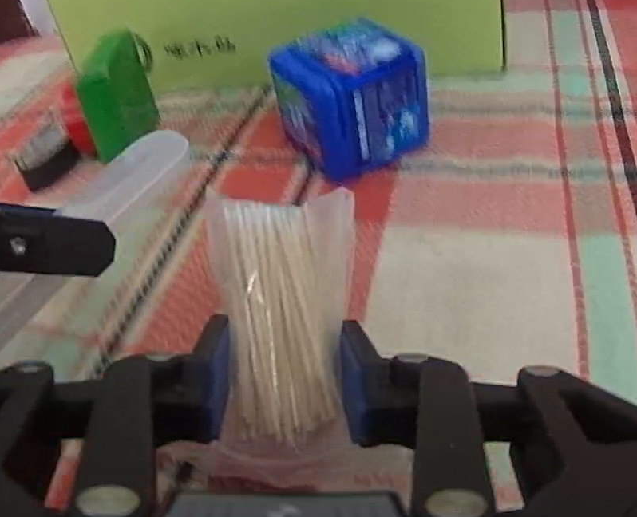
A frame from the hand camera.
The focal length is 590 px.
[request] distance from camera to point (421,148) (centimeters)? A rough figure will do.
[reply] Roughly 28 cm.
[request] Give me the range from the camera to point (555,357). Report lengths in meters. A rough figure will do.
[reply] Roughly 0.19 m.
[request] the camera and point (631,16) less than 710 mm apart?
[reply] Yes.
